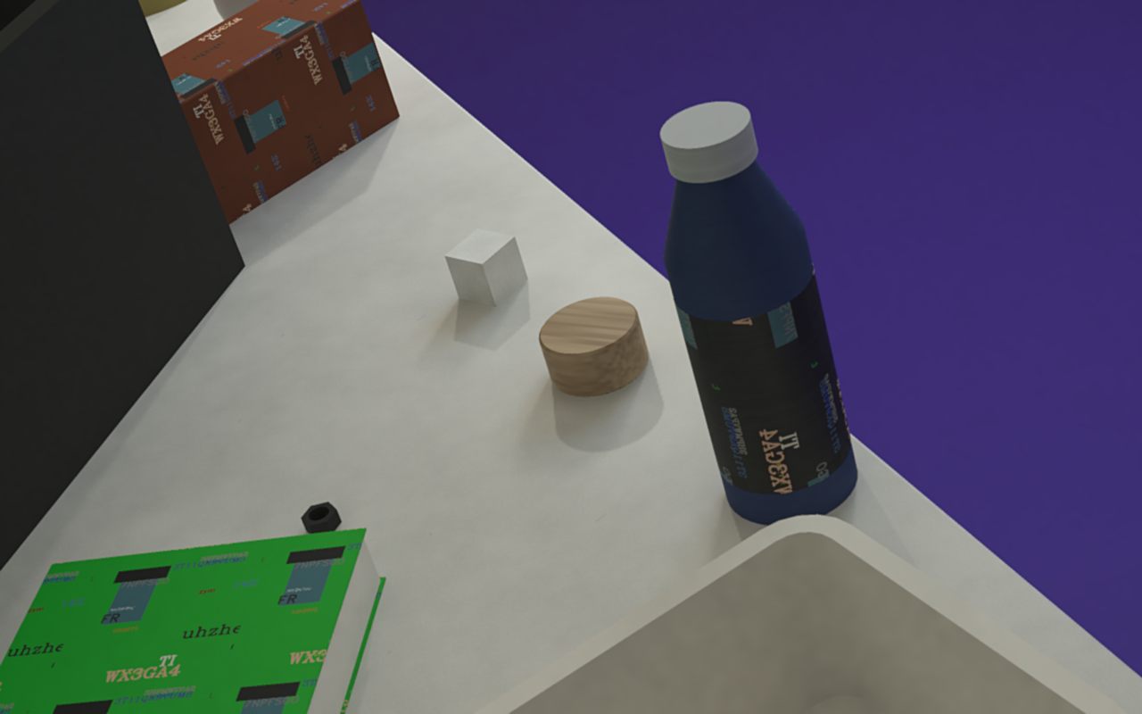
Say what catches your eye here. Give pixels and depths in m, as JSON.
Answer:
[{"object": "nut", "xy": [321, 518], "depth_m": 0.786}, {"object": "bottle", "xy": [753, 323], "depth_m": 0.664}]

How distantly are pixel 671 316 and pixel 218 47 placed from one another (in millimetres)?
322

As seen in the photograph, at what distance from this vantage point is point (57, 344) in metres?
0.847

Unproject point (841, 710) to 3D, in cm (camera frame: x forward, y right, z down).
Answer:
(62.7, 8.5, 11.1)

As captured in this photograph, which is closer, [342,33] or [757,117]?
[342,33]

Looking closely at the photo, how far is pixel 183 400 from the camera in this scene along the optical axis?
0.888 metres

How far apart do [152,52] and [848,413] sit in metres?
1.018

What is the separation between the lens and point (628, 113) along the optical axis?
2.401 metres

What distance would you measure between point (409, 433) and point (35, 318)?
0.165 m

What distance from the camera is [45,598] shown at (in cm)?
74.6

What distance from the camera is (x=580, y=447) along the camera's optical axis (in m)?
0.783

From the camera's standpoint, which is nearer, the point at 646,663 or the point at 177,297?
the point at 646,663

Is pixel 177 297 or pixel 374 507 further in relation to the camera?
pixel 177 297

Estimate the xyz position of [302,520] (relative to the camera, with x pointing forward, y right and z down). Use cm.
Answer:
(78.0, -10.5, 6.4)

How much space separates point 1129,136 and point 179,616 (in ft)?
5.148

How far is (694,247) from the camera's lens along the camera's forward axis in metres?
0.657

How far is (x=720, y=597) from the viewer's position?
592 millimetres

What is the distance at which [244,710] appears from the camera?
0.665 metres
